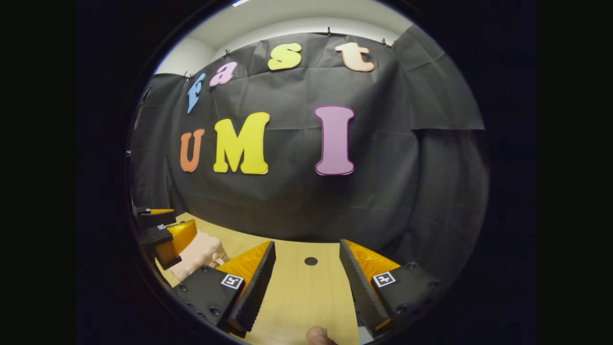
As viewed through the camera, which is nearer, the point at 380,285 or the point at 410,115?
the point at 380,285

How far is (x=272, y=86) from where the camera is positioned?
0.623m

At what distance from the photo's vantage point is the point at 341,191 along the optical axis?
693mm

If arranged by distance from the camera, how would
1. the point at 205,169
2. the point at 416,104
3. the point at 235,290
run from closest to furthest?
the point at 235,290, the point at 416,104, the point at 205,169

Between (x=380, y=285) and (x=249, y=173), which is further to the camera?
(x=249, y=173)

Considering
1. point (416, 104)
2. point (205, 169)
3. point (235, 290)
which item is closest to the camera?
point (235, 290)

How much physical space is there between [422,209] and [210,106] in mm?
1352

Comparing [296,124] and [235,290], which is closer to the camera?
[235,290]

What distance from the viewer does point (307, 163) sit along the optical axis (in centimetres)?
67.3

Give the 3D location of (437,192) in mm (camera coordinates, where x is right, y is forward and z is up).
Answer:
(627, 546, -31)

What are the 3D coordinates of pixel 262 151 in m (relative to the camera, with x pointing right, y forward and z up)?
(-0.197, 0.692, 0.186)

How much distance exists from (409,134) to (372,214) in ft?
1.613

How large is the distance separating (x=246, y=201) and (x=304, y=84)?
72.3cm

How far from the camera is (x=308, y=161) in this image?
670 mm

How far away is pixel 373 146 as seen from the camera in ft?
2.101

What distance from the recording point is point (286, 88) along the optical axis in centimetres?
61.9

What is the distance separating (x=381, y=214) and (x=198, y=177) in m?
1.045

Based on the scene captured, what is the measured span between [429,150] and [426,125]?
0.140m

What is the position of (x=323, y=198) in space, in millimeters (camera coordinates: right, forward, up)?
(84, 710, -59)

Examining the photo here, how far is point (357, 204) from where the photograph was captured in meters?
0.698

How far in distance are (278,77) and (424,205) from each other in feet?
3.409

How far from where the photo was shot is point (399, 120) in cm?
60.4

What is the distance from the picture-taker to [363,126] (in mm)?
620
